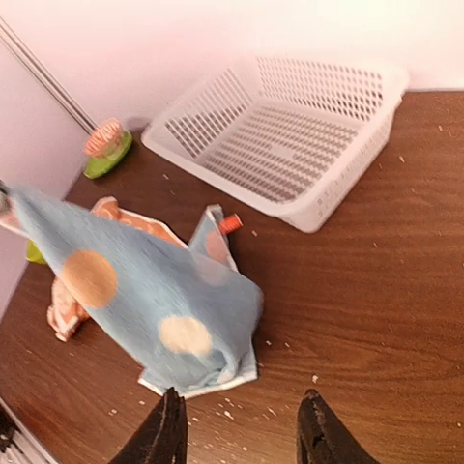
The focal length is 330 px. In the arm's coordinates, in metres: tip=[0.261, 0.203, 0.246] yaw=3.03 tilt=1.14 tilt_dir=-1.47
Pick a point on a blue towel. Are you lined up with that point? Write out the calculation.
Blue towel: at (179, 308)
Spot straight below the gripper: (346, 429)
Offset right in the image ≈ -0.101 m
Offset up in the image ≈ 0.098 m
Image right, in the arm's axes = (cos(yaw), sin(yaw)) = (cos(3.03), sin(3.03)) = (-0.994, 0.111)
Image up, in the arm's axes = (-sin(yaw), cos(yaw)) = (-0.111, -0.994)
Move = offset right · image right + offset up · image up = -0.101 · (-0.994, 0.111) + 0.098 · (-0.111, -0.994) = (0.090, -0.109) m
New position = tip + move = (0.261, 0.203) + (0.090, -0.109) = (0.351, 0.094) m
Length of the move = √(0.090² + (-0.109)²) = 0.141 m
Lined up (within 0.02 m)? 0.141 ≥ 0.02, so no
